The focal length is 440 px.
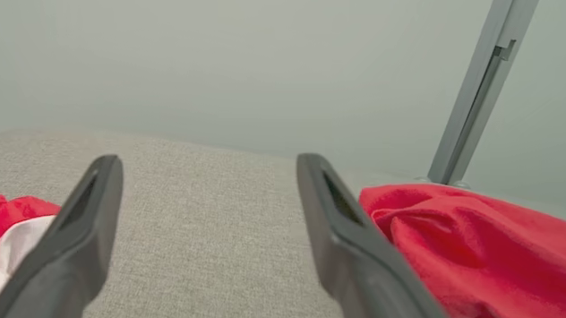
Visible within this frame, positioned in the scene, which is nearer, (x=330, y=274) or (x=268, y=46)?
(x=330, y=274)

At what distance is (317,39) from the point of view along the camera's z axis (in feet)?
2.346

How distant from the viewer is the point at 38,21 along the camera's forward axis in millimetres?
679

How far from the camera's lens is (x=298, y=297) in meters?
0.295

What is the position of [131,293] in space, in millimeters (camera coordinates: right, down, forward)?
(-94, 83, 267)

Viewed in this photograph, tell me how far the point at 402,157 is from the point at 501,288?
1.836 ft

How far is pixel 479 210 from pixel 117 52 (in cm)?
62.5

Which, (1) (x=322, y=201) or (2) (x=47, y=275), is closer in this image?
(2) (x=47, y=275)

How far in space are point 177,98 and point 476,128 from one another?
1.698 feet

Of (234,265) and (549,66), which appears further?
(549,66)

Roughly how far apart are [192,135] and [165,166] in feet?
1.166

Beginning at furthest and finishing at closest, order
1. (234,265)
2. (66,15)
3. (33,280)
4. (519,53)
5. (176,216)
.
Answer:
(519,53) > (66,15) > (176,216) > (234,265) > (33,280)

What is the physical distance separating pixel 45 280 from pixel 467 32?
0.763m

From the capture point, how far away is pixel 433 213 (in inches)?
10.73

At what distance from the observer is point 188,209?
36.1cm

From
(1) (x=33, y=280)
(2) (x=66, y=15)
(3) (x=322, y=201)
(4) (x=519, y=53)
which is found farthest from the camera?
(4) (x=519, y=53)

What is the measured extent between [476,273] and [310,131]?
1.748 ft

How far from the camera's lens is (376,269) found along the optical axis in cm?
7.6

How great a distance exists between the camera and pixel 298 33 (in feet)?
2.328

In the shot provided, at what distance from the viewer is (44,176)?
1.211ft

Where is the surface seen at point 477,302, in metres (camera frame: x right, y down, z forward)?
(0.098, 0.072, 0.241)

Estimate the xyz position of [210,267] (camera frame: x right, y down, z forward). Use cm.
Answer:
(-5.0, 7.4, 30.2)

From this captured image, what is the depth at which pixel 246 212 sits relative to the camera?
0.374 meters
